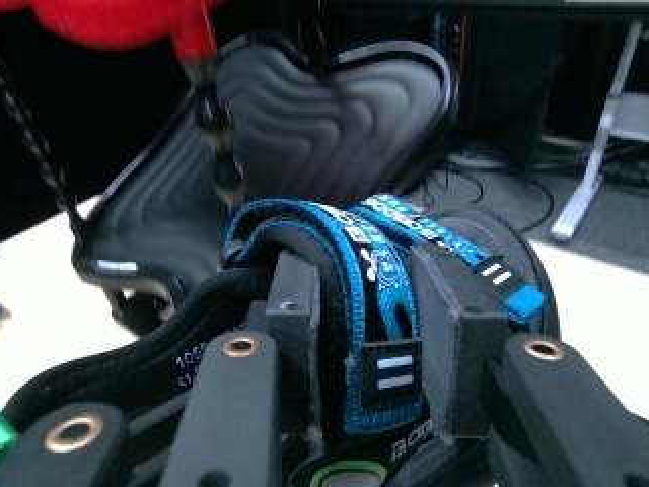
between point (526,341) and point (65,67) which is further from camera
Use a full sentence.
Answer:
Depth comparison of point (526,341) and point (65,67): the farther is point (65,67).
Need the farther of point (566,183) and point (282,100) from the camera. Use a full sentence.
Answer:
As for point (566,183) and point (282,100), the farther away is point (566,183).
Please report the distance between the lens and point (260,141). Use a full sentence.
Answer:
Measured from the camera, point (260,141) is 39.1 cm away.
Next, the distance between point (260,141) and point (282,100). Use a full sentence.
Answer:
The Euclidean distance from point (260,141) to point (282,100) measures 4.6 cm.
